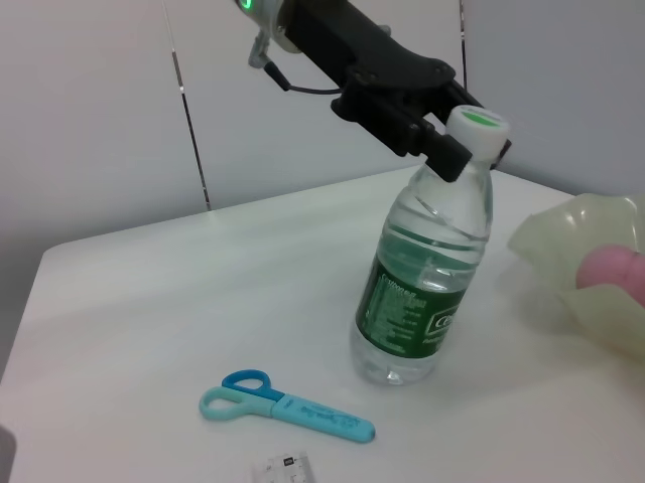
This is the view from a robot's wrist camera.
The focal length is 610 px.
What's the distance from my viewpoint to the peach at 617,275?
Roughly 40.9 centimeters

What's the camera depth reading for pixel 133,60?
Roughly 76.8 centimeters

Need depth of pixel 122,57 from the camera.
Roughly 76.3 centimeters

